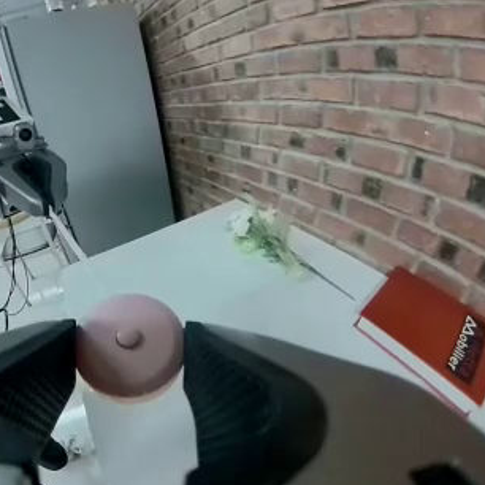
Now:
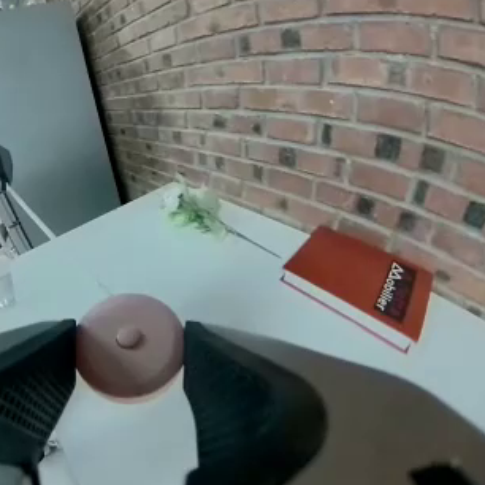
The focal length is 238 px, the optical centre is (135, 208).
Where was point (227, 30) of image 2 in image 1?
[313, 42]
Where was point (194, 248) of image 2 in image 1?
[261, 279]
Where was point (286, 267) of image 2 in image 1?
[361, 312]
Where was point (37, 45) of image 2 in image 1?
[99, 47]
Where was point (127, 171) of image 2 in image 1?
[184, 182]
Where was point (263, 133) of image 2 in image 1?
[347, 159]
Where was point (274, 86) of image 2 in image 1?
[365, 108]
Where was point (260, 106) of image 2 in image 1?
[347, 129]
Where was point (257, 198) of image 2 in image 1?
[331, 229]
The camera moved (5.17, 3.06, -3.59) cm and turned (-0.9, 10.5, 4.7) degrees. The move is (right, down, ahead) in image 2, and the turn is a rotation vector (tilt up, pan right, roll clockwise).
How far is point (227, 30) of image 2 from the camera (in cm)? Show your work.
Same point in image 1: (313, 42)
Lens distortion: too large to triangulate
Estimated depth: about 43.6 cm
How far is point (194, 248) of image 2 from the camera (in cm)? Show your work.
Same point in image 1: (261, 279)
Lens distortion: too large to triangulate
Estimated depth: about 53.7 cm
